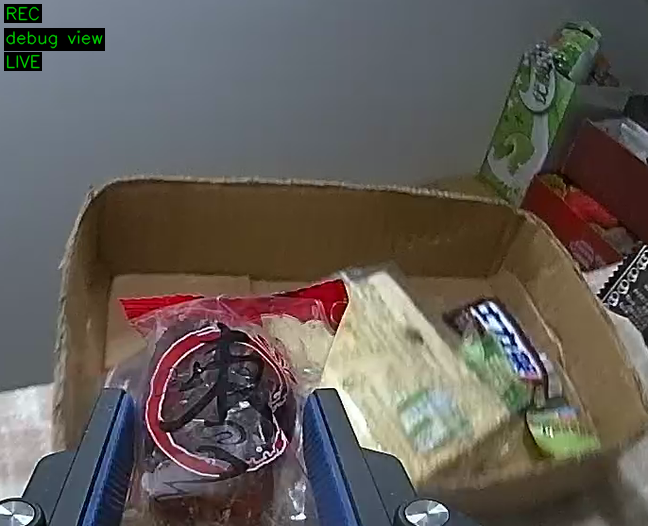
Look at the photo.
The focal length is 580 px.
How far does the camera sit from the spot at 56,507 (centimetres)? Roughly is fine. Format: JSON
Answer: {"result_cm": 7}
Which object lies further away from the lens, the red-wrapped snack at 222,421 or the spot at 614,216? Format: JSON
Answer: {"result": "spot at 614,216"}
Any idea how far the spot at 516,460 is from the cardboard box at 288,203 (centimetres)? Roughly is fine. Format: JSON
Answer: {"result_cm": 18}
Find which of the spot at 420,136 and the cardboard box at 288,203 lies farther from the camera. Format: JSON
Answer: {"result": "spot at 420,136"}
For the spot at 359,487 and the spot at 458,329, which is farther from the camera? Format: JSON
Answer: {"result": "spot at 458,329"}
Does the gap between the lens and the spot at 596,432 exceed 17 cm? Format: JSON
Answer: {"result": true}
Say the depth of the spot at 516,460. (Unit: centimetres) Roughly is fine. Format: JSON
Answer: {"result_cm": 27}
